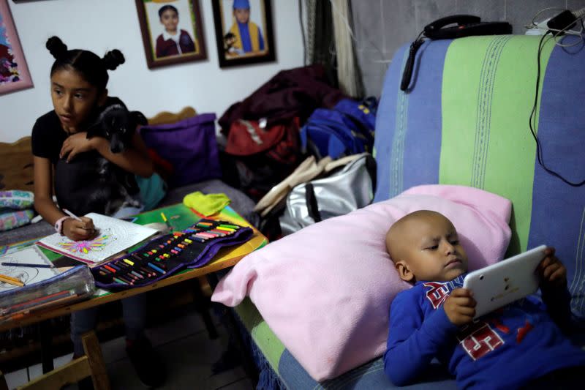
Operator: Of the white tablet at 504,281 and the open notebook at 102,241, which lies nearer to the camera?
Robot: The white tablet.
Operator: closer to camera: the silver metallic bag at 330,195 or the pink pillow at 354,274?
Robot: The pink pillow.
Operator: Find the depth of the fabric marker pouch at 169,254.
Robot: ~1.52 meters.
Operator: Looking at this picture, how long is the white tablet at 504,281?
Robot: ~0.17 meters.
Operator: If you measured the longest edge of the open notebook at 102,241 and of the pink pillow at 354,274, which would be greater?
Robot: The pink pillow.
